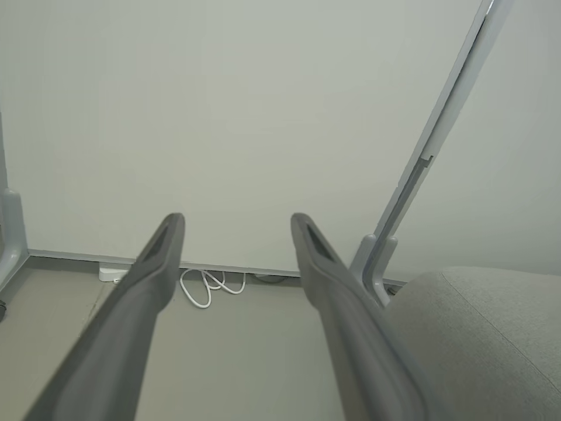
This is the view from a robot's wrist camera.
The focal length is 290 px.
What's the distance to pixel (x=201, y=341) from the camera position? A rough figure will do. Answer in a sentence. Relative to the camera, pixel (x=201, y=341) sits at a depth of 678 mm.
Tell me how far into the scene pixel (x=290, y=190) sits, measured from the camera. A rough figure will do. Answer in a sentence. The camera sees pixel (x=290, y=190) at a depth of 756 mm.
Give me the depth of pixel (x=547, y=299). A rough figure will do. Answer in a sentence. Pixel (x=547, y=299) is at a depth of 546 mm.
